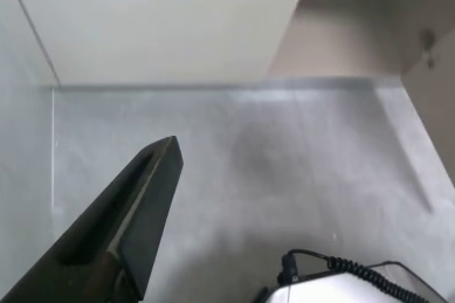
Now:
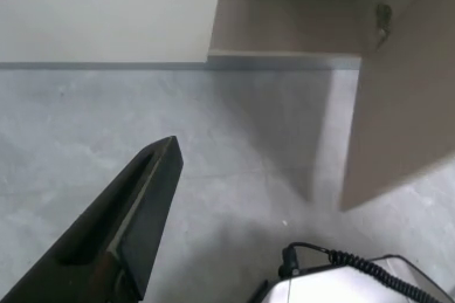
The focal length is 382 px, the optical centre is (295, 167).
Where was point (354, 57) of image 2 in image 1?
[397, 77]
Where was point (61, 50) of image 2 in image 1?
[134, 73]
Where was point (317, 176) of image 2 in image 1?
[361, 190]
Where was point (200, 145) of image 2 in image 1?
[253, 161]
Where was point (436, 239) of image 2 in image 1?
out of view
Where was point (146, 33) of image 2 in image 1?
[215, 57]
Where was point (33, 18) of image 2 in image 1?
[118, 45]
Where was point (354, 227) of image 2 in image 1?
[398, 239]
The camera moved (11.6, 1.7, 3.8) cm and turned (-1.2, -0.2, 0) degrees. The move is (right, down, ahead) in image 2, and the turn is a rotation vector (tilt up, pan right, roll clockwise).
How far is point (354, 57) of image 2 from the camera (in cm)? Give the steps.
Same point in image 1: (397, 77)
Lens distortion: small
Without the rotation = (397, 77) rotated by (1.2, 0.2, 0) degrees = (399, 68)
Shift in x = 399 − 354 = 45 px
Pixels from centre = 399 − 295 = 104 px
Depth = (focal length × move right − pixels from centre × move ahead) ÷ shift = (382 × 11.6 − 104 × 3.8) ÷ 45 = (4431.2 − 395.2) ÷ 45 = 4036 ÷ 45 = 89.7 cm
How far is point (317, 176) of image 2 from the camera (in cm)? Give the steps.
Same point in image 1: (361, 190)
Lens distortion: small
Without the rotation = (361, 190) rotated by (1.2, 0.2, 0) degrees = (362, 182)
Shift in x = 362 − 317 = 45 px
Pixels from centre = 362 − 295 = 67 px
Depth = (focal length × move right − pixels from centre × move ahead) ÷ shift = (382 × 11.6 − 67 × 3.8) ÷ 45 = (4431.2 − 254.6) ÷ 45 = 4176.6 ÷ 45 = 92.8 cm
